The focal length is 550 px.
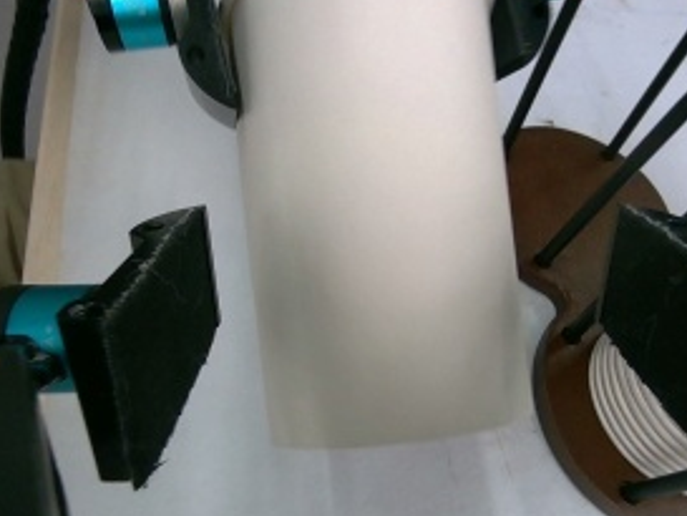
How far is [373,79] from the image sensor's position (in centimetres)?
9.7

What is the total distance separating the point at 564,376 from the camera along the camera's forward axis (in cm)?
22.0

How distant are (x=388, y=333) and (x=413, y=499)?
0.136 m

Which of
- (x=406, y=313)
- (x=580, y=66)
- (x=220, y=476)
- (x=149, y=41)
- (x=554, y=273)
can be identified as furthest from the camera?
(x=580, y=66)

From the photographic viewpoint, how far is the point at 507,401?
0.095 m

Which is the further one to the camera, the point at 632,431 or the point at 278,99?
the point at 632,431

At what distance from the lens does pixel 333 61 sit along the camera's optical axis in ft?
0.321

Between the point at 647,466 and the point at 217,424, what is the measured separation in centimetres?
16.0

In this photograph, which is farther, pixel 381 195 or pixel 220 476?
pixel 220 476

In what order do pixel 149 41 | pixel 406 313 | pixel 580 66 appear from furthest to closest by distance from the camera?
1. pixel 580 66
2. pixel 149 41
3. pixel 406 313

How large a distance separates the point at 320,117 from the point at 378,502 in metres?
0.149

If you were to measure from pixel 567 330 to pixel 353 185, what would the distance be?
0.546ft

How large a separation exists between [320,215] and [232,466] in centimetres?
13.2

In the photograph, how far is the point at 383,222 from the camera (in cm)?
9.1

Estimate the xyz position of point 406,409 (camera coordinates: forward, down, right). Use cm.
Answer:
(8.4, 2.3, 1.0)

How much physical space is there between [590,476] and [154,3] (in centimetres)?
20.5

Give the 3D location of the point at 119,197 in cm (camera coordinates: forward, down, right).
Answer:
(24.8, -2.7, -9.9)

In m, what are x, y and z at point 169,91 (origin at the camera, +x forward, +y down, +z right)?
(0.287, -0.086, -0.089)

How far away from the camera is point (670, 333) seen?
7.5 cm

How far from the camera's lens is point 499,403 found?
0.094 meters

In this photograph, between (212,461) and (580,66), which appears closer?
(212,461)

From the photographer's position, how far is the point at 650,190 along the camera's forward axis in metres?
0.285

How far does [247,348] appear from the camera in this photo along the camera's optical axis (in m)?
0.219
